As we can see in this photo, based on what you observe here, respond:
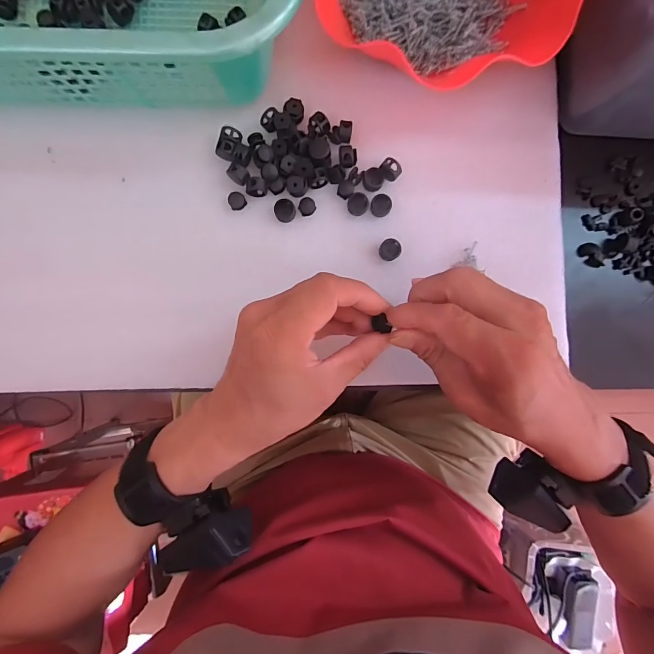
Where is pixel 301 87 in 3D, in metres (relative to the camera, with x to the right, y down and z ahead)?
(-0.021, -0.199, 0.305)

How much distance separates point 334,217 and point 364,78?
123mm

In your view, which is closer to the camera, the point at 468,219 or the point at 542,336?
the point at 542,336

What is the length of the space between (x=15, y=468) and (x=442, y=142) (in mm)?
1141

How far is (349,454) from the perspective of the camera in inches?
16.25

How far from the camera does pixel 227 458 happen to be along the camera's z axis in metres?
0.23

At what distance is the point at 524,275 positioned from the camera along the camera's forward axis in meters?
0.31

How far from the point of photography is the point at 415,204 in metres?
0.31

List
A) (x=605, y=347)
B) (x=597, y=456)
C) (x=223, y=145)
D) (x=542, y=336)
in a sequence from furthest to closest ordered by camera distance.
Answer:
(x=605, y=347) > (x=223, y=145) > (x=597, y=456) > (x=542, y=336)

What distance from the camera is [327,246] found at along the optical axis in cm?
30.8

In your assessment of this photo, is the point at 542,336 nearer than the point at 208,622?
Yes

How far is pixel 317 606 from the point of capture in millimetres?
257

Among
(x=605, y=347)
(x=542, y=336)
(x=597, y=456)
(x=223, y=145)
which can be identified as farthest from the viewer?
(x=605, y=347)

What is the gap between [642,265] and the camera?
1.069ft

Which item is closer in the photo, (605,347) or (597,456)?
(597,456)

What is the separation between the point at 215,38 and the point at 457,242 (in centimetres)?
22.0

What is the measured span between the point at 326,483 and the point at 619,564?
245mm

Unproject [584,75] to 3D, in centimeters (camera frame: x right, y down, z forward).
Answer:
(20.7, -20.2, 29.6)

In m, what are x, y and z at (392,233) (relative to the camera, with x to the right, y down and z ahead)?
(0.055, -0.079, 0.310)

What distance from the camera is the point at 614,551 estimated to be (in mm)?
291

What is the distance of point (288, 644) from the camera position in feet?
0.77

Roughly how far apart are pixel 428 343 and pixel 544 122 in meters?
0.24

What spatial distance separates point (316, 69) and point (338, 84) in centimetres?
2.2
